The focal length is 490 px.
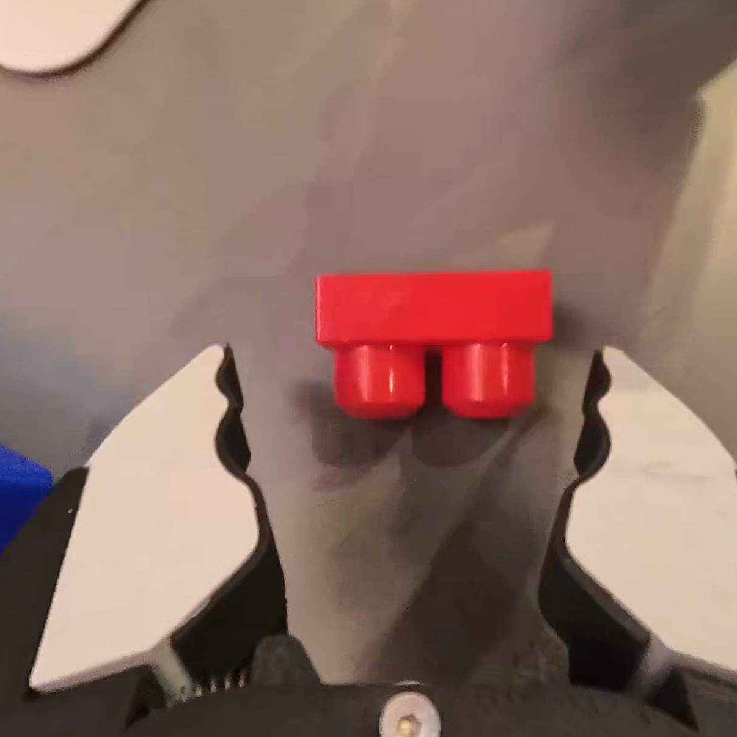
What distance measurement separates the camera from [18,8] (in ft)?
0.68

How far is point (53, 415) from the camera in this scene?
0.17 meters

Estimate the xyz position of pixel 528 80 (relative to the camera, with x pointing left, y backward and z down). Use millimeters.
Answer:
(-59, -176, -104)

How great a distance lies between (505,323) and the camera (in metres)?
0.13

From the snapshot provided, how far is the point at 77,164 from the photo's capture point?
194 mm

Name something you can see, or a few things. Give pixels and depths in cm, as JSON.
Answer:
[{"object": "two-stud red block", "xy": [433, 343], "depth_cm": 13.0}]

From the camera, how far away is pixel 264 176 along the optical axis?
0.600 ft

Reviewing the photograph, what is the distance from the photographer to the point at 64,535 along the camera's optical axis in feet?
0.25

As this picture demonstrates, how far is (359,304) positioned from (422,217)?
57mm

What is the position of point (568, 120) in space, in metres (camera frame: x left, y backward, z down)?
(-0.072, -0.171, -0.088)

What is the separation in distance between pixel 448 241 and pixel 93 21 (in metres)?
0.16

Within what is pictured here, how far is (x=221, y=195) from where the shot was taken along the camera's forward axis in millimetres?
184

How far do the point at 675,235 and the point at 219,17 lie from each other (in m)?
0.19

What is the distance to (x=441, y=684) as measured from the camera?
14.0 centimetres
